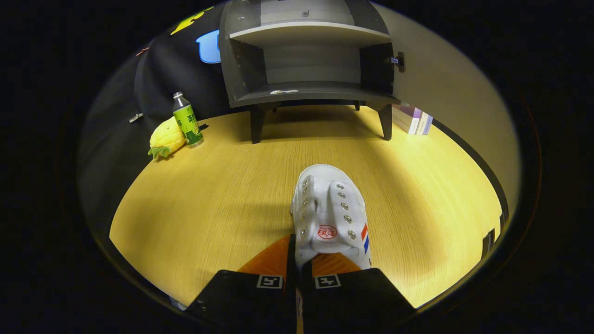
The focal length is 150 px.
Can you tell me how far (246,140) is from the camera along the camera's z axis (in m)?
0.36

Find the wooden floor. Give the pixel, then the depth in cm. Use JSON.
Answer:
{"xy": [209, 200], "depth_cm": 21.9}

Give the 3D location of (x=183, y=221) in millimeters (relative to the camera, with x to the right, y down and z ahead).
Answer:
(-192, 91, 182)

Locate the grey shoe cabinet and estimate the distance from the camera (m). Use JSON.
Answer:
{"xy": [308, 69], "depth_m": 0.419}

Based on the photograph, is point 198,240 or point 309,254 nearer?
point 309,254

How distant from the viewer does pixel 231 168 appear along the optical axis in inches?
11.00

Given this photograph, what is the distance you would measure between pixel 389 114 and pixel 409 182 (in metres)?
0.18

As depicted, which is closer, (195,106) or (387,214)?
(387,214)

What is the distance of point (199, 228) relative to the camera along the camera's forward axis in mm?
176

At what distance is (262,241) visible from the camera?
0.557ft

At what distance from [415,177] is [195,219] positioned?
15.67 inches

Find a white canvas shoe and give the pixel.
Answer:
[330, 211]

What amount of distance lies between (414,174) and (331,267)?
0.887ft

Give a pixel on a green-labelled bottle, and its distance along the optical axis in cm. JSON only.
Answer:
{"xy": [187, 120], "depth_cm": 32.1}

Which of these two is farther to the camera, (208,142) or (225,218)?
(208,142)

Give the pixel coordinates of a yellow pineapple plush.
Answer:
(165, 138)

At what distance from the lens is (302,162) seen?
28.3cm

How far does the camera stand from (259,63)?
13.47 inches

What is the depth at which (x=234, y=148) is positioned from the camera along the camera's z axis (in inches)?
13.35

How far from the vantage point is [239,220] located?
7.56 inches

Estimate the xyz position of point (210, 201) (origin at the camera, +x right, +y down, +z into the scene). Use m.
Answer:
(-0.150, 0.053, 0.217)

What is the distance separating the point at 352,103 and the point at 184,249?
2.432 ft
